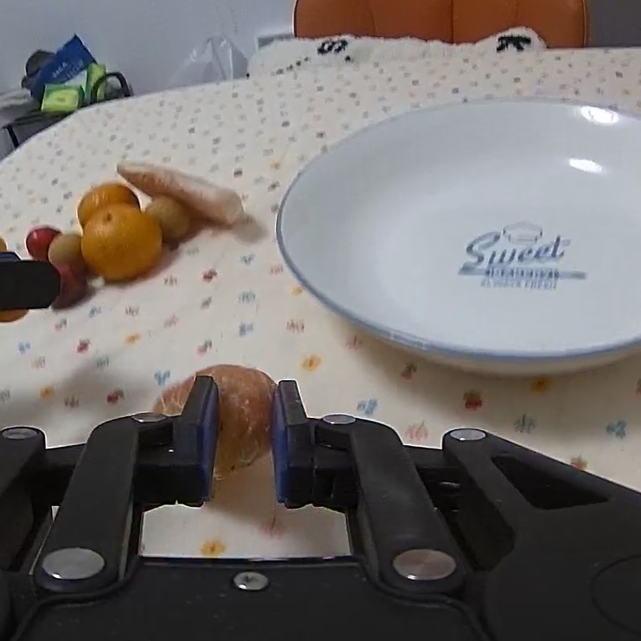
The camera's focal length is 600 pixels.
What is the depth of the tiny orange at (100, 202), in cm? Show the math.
Physical size ≈ 3.7 cm
Edge pixels: (77, 211), (134, 191)
Apparent size = √((134 - 77)² + (211 - 191)²) = 60 px
Depth = focal length · physical size / apparent size = 600 · 3.7 / 60 = 37.0 cm
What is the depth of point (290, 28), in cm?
178.5
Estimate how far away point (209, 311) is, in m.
0.278
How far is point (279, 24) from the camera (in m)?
1.789
